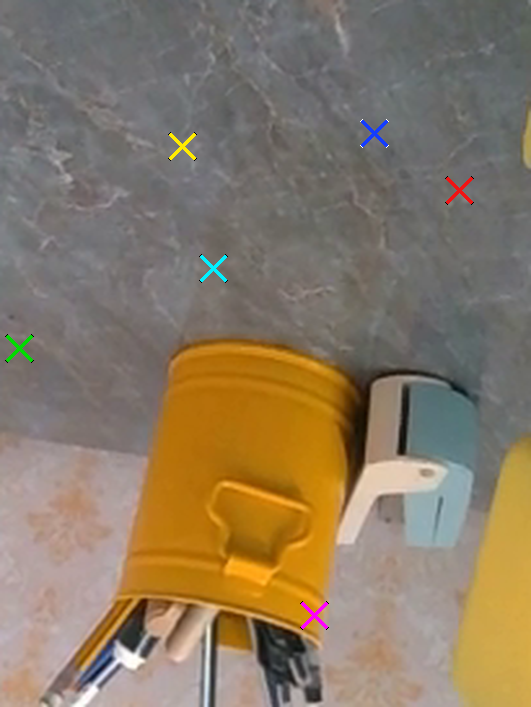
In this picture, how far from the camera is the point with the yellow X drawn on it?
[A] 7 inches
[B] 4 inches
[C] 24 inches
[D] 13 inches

D

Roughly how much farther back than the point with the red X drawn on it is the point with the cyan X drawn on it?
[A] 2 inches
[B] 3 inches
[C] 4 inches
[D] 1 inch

B

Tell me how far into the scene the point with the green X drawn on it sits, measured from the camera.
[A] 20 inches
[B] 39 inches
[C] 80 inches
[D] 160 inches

A

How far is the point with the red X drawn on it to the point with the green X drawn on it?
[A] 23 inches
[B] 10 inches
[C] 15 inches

B

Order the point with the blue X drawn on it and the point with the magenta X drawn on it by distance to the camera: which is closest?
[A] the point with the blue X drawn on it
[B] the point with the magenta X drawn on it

A

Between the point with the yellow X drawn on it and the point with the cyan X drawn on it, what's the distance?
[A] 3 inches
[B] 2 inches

A

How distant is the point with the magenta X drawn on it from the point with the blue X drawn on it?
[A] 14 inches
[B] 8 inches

B

